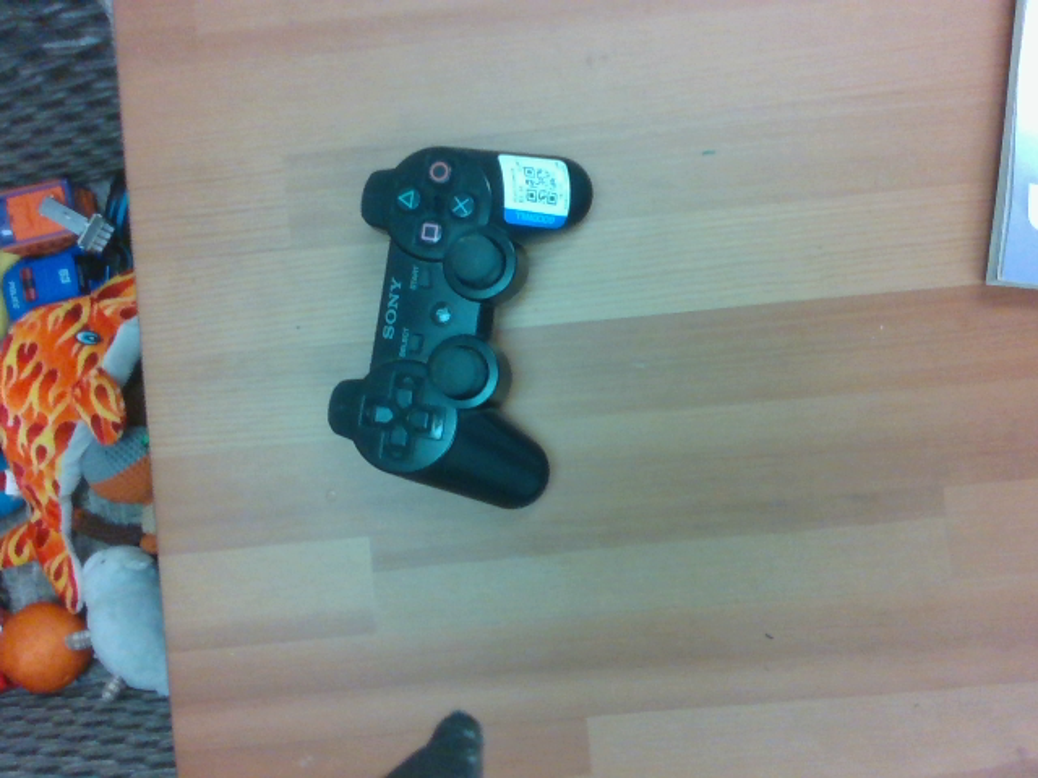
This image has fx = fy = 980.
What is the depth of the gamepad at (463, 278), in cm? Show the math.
True size ~ 13.9 cm
Endpoints: (431, 486), (484, 151)
Size in pixels = sqrt((484 - 431)**2 + (486 - 151)**2) = 339 px
Depth = focal length * true size / size in pixels = 980 * 13.9 / 339 = 40.2 cm
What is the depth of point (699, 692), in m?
0.43
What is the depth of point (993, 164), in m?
0.43
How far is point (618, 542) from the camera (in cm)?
43.4
